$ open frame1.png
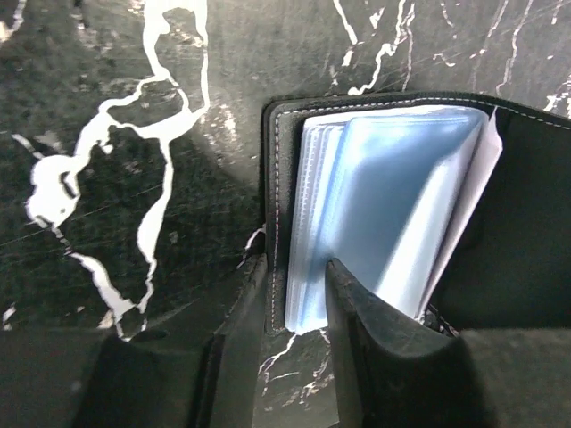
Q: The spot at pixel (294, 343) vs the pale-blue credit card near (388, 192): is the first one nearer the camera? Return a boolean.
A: False
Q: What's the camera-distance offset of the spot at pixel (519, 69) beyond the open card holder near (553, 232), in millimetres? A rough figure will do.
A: 48
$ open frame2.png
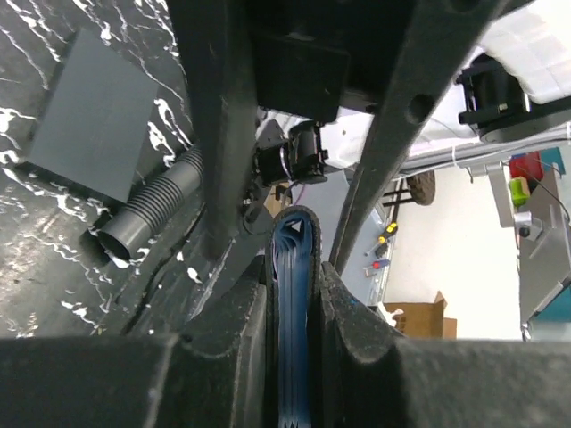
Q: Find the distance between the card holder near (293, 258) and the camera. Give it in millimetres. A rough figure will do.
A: 132
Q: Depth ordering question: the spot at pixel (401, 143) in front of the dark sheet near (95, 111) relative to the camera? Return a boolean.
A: True
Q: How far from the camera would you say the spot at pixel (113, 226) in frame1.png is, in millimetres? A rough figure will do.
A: 115
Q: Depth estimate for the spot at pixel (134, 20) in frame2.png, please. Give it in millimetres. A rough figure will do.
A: 487
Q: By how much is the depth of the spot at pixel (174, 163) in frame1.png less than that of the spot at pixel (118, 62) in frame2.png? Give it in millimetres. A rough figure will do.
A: 317
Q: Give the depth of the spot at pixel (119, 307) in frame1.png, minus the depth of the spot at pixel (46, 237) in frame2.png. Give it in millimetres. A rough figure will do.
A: -242
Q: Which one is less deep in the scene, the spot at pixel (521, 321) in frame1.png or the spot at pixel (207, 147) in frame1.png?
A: spot at pixel (207, 147) in frame1.png
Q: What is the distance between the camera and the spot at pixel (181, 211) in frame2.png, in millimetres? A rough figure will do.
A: 508
